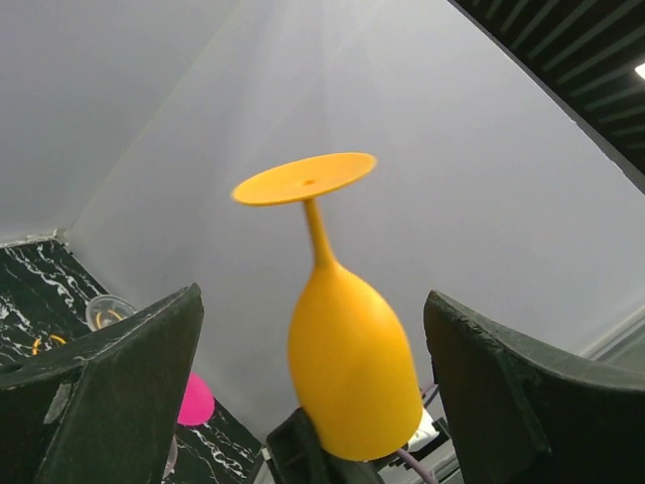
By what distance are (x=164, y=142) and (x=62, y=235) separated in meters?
0.363

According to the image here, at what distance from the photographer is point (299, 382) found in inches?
9.28

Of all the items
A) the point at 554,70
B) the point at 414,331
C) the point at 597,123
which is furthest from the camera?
the point at 597,123

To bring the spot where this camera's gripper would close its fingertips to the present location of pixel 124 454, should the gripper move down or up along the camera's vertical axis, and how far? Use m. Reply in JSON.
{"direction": "down", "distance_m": 0.029}

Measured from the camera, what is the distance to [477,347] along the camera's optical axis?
0.097 m

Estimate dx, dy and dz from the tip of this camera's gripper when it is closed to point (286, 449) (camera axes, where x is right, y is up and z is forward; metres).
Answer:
(-0.019, -0.129, 0.135)

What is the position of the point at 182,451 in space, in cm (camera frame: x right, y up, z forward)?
(-25.8, -40.2, 76.3)

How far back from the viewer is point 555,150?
2.385 ft

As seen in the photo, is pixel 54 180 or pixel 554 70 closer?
pixel 54 180

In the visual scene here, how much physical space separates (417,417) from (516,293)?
639 millimetres

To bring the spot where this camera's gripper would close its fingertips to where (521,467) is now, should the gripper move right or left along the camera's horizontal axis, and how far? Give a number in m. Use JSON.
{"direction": "right", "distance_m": 0.042}

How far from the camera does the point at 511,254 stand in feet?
2.532

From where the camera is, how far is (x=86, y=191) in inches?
37.19

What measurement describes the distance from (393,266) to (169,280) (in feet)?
1.754

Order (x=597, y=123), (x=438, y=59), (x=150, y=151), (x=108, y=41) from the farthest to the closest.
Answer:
(x=597, y=123)
(x=150, y=151)
(x=438, y=59)
(x=108, y=41)

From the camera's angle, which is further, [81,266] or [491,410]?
[81,266]

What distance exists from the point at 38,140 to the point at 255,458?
0.787 meters

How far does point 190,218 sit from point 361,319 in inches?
30.76

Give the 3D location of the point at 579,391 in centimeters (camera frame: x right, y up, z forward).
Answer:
(4.0, -2.2, 5.9)

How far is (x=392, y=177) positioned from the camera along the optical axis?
0.800 m

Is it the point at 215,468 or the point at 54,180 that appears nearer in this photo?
the point at 215,468

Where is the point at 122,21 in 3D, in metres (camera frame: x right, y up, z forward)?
(-0.333, 0.385, 0.674)

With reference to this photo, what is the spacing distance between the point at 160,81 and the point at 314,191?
813 millimetres

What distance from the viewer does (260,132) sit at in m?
0.857

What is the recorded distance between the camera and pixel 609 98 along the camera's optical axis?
8.978 feet

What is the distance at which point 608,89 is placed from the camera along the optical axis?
268.6 centimetres

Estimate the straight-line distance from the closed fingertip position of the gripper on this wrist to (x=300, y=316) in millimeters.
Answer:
85
